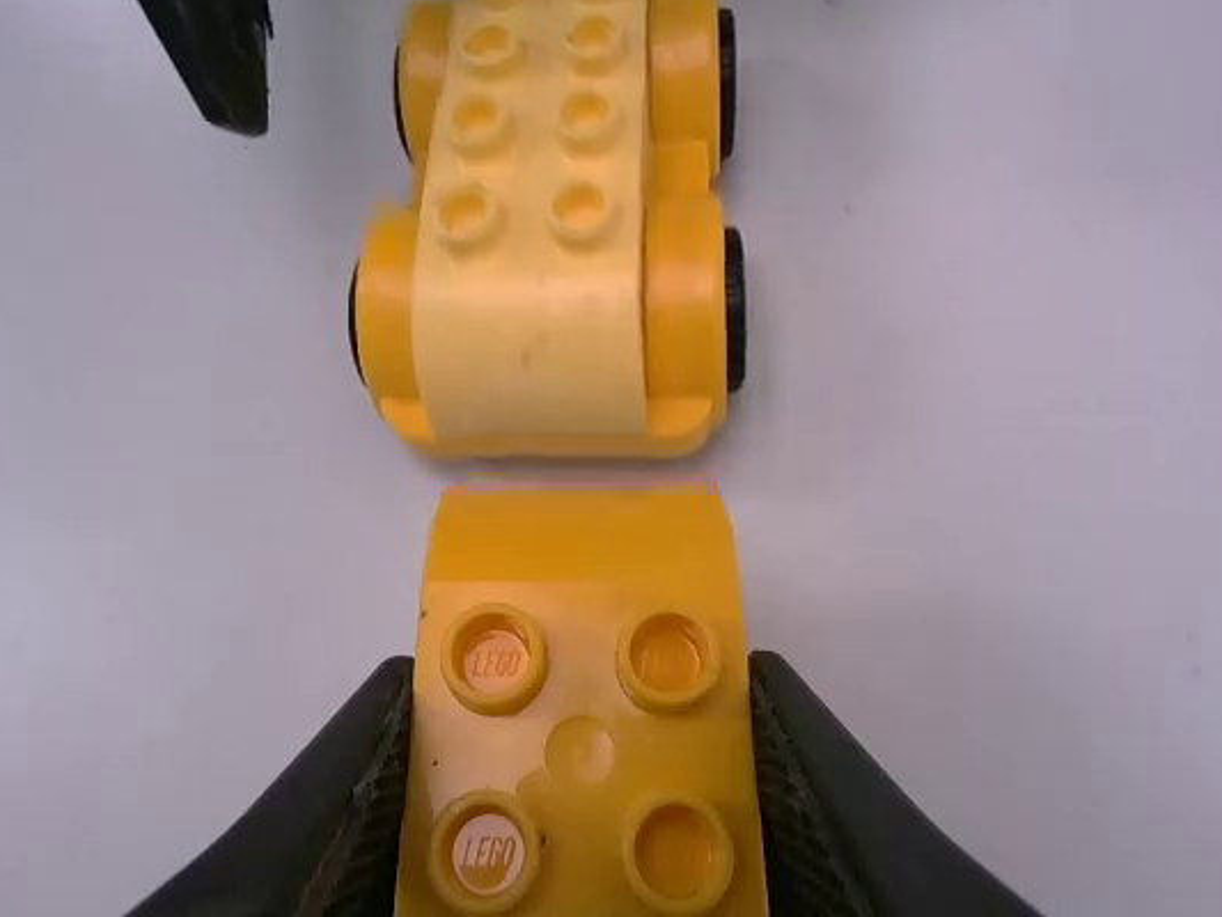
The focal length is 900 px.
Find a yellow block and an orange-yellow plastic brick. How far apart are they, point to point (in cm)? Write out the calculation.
Yellow block: pixel (528, 246), depth: about 12.4 cm
Orange-yellow plastic brick: pixel (581, 750), depth: about 8.1 cm
Difference in the image plane: about 5.2 cm
Depth difference = 12.4 - 8.1 = 4.3 cm
Total distance = sqrt(difference in the image plane^2 + depth difference^2) = sqrt(5.2^2 + 4.3^2) = 6.7 cm
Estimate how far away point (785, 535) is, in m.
0.142
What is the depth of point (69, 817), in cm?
13.8
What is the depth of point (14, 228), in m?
0.192
